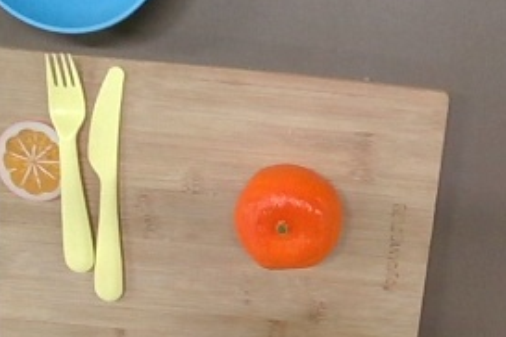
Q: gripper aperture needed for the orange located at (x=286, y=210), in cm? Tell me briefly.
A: The orange located at (x=286, y=210): about 7.4 centimetres.
